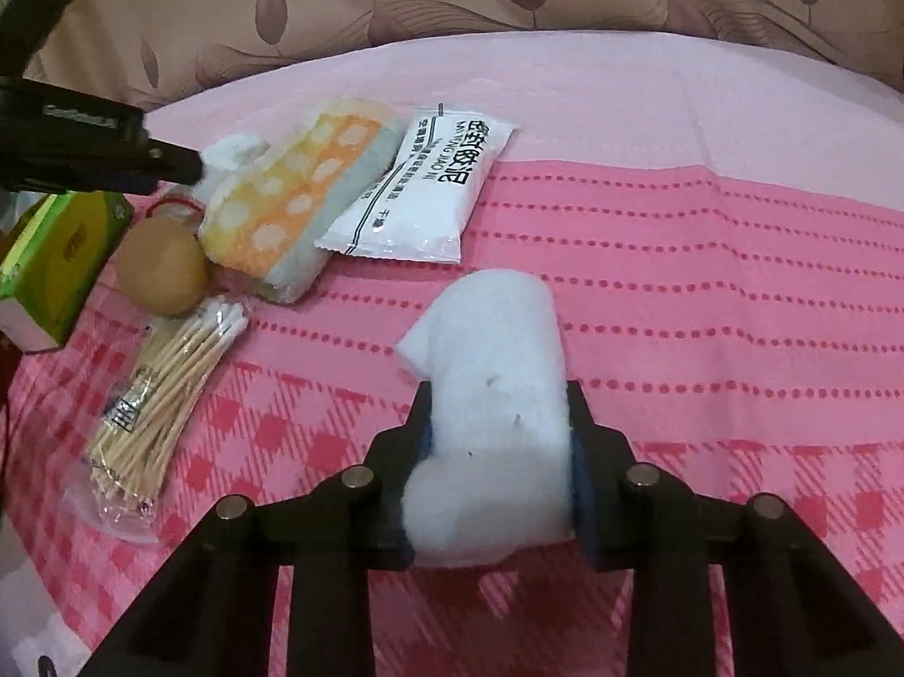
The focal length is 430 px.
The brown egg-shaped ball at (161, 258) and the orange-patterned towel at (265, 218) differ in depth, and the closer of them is the brown egg-shaped ball.
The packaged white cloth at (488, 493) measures 0.03 m across.
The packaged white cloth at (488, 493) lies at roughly 0.08 m from the camera.
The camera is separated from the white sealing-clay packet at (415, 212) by 0.17 m.
